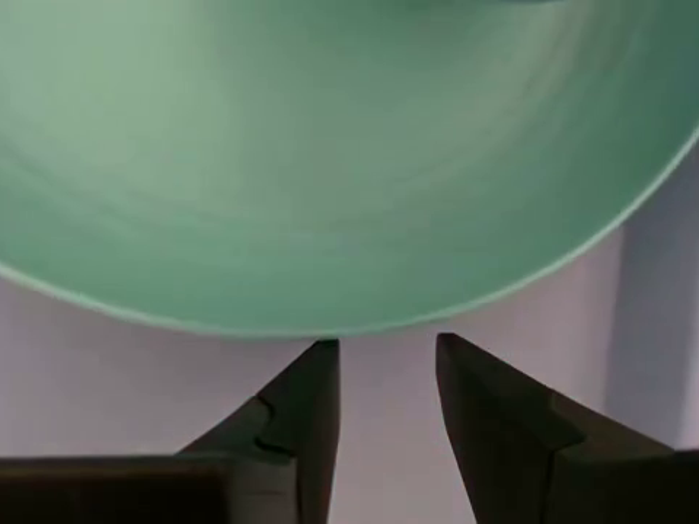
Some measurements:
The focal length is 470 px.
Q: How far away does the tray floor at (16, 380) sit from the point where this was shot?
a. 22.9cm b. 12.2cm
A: b.
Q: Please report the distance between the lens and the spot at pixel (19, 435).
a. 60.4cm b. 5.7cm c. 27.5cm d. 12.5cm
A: d.
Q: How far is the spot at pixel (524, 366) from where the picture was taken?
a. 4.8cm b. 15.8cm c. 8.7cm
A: b.
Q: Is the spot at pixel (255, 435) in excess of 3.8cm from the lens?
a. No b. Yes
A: b.
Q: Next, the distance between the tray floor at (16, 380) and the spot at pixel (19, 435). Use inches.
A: 0.6in
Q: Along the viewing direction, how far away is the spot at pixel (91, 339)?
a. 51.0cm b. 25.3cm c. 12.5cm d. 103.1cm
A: c.
